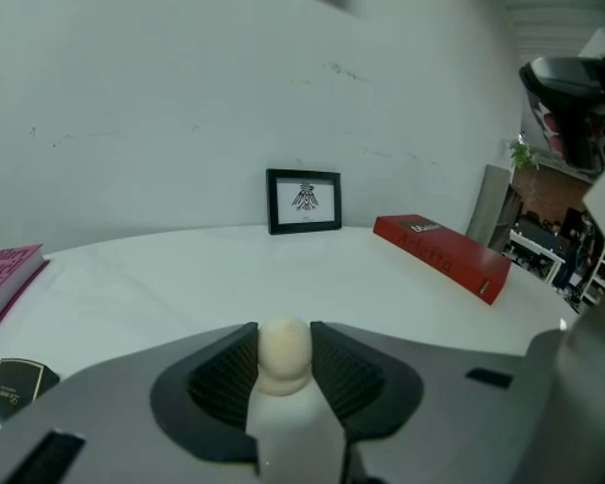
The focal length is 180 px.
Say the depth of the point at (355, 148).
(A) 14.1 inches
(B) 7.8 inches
(A)

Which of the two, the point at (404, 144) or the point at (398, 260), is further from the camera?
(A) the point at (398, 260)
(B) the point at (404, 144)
(B)

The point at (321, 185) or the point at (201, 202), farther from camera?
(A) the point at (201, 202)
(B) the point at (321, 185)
(B)

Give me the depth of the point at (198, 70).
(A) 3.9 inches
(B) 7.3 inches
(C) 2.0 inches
(B)

